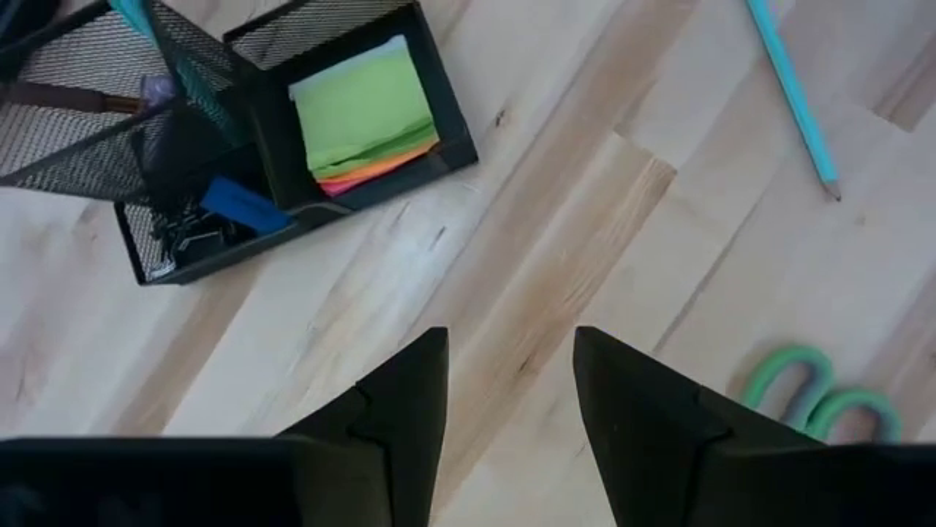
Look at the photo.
Question: What is the current distance between the fingertips and the blue eraser at (246,205) in centimeters?
Answer: approximately 23.1 cm

Question: how much distance between gripper fingers and the teal pen at (791,90)
Use centimeters.
Answer: approximately 25.0 cm

